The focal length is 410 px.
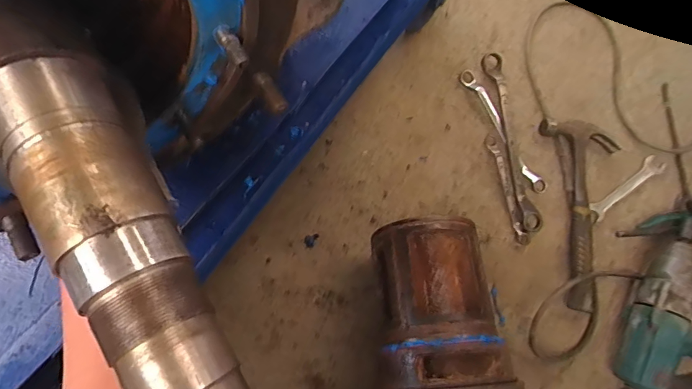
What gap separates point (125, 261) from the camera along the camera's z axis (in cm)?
18.2

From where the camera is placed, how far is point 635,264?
2.271 feet

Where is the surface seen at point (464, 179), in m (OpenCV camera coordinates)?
(0.205, -0.025, 0.708)

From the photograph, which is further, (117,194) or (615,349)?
(615,349)

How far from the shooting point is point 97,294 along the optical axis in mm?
178

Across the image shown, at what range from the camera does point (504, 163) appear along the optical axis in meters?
0.709

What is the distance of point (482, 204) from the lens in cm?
69.6

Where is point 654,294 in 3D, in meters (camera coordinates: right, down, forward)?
(0.471, 0.153, 0.627)

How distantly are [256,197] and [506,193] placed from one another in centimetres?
43.9

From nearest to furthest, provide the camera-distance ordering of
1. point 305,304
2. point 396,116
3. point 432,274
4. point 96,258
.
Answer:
point 96,258 → point 432,274 → point 305,304 → point 396,116

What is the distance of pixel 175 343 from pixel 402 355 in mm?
362

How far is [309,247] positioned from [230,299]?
0.491 ft

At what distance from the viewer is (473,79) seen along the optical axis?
0.740 meters

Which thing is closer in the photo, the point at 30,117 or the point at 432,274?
the point at 30,117

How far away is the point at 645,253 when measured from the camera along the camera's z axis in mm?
693

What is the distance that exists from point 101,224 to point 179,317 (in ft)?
0.176

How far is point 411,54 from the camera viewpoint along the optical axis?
76.1 centimetres

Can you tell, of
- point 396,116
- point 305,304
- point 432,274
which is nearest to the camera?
point 432,274

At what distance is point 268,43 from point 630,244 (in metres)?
0.690

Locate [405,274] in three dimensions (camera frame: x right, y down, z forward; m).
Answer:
(0.077, 0.102, 0.525)

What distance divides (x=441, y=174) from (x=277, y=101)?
0.431 metres

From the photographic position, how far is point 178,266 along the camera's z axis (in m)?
0.195
